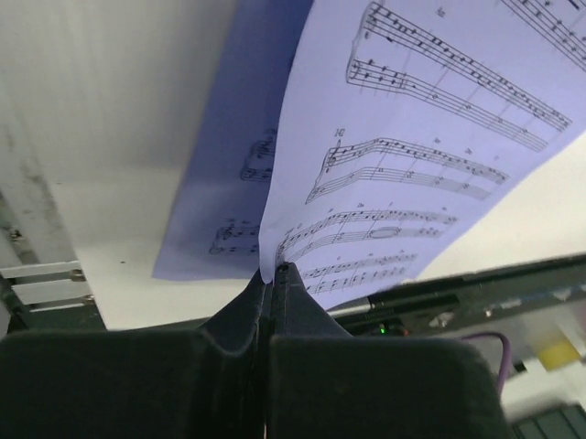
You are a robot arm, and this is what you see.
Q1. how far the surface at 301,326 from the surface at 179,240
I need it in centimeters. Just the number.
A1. 11.5

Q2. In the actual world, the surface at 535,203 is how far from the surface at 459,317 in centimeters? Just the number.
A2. 21.5

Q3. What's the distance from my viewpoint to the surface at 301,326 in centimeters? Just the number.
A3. 8.0

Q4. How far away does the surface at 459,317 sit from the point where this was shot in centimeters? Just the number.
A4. 43.2

